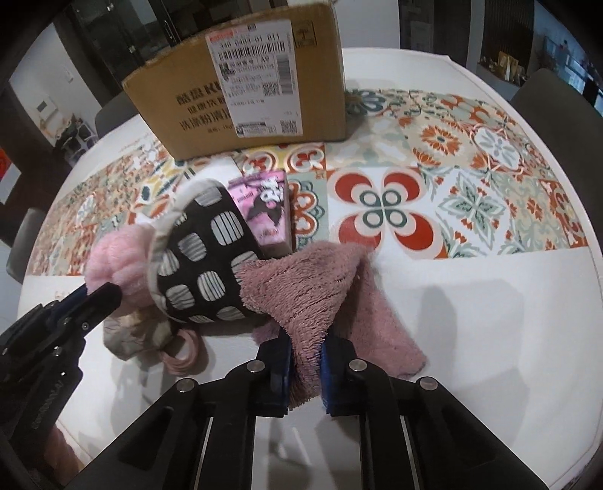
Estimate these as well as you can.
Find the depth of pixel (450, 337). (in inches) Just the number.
5.0
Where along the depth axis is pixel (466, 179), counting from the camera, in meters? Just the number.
0.175
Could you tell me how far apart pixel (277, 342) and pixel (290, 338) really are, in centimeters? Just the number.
0.7
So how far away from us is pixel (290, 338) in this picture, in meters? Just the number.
0.103
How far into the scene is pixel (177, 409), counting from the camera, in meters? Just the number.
0.053
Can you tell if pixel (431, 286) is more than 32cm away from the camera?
No.
